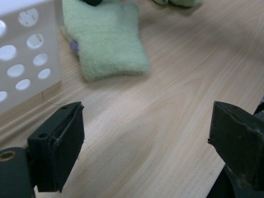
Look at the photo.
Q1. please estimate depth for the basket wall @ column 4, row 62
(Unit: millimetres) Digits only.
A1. 93

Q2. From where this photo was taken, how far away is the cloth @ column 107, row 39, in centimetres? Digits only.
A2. 16

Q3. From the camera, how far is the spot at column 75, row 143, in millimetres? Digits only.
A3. 84

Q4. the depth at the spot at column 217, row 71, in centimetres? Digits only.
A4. 20

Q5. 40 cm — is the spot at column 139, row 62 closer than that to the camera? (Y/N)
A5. Y

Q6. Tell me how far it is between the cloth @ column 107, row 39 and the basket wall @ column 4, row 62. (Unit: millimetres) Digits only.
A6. 85

